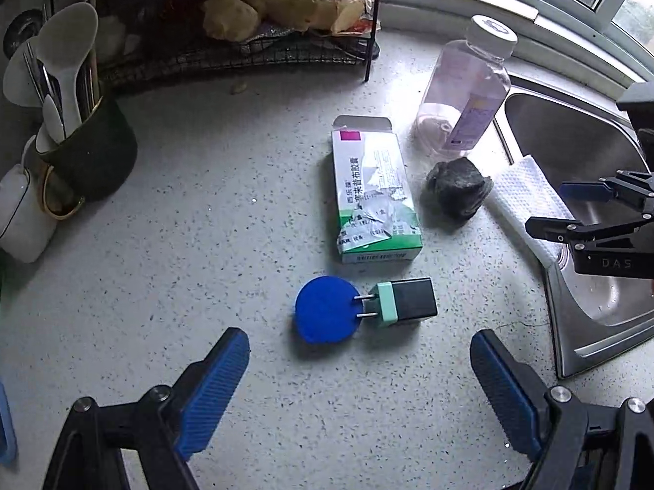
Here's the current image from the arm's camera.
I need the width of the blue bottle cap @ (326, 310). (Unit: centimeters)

Around 4.7 cm.

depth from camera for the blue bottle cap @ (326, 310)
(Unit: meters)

Around 0.206 m.

